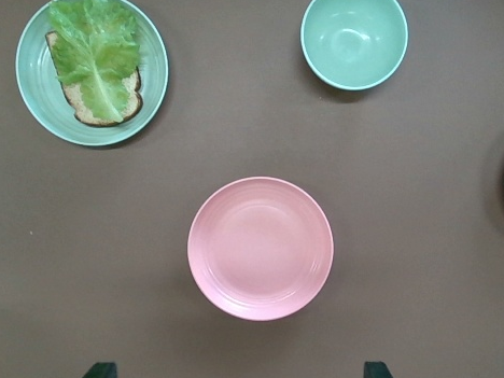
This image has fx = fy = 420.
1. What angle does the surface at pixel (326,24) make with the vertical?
Roughly 71°.
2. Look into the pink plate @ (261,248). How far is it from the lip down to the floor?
Roughly 0.9 inches.
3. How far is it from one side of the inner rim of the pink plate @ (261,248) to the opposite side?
Roughly 7.1 inches.
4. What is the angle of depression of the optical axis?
Roughly 88°.
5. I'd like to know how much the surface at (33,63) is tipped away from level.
Roughly 21°.
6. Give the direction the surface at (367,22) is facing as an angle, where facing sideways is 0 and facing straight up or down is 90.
Roughly 73°.
